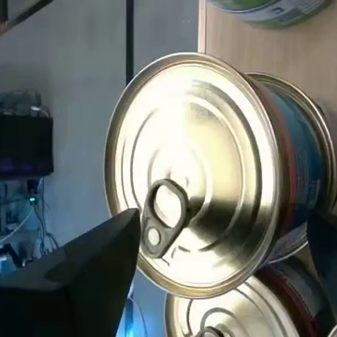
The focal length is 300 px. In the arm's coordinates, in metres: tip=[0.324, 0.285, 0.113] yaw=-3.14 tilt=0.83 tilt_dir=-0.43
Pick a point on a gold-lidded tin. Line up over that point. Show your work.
Gold-lidded tin: at (197, 178)
Spot straight below the gripper: (227, 223)
Offset right in the picture ~ -0.003 m
Offset up in the picture ~ 0.017 m
Picture right, in the arm's axes = (cos(yaw), sin(yaw)) = (cos(-3.14), sin(-3.14)) = (-1.000, -0.002)
Picture up, in the arm's axes = (-sin(yaw), cos(yaw)) = (0.002, -1.000)
Move = offset right * picture right + offset up * picture up = -0.003 * (-1.000, -0.002) + 0.017 * (0.002, -1.000) = (0.003, -0.017) m
Target = tip + move = (0.324, 0.285) + (0.003, -0.017) = (0.327, 0.268) m
Length of the move = sqrt(0.003**2 + (-0.017)**2) = 0.017 m
Lined up to begin with (within 0.02 m)? 0.017 < 0.02, so yes
